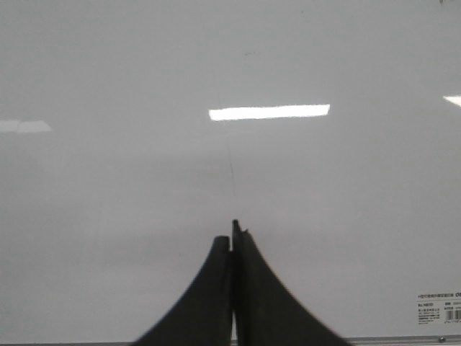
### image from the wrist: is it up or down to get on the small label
down

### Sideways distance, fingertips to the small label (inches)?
right: 6.8 inches

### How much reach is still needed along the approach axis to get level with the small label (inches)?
~5.6 inches

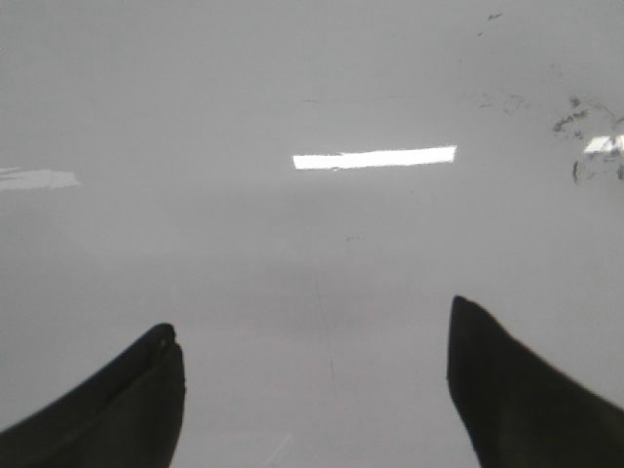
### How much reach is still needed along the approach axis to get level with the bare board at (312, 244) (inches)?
~8.8 inches

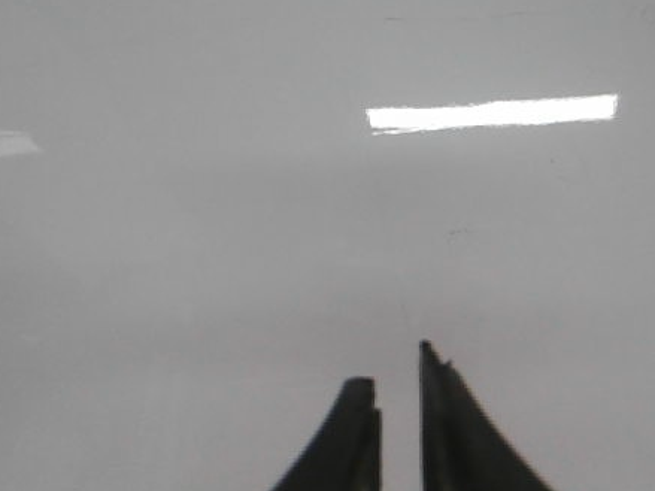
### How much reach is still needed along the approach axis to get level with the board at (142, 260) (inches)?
~9.1 inches

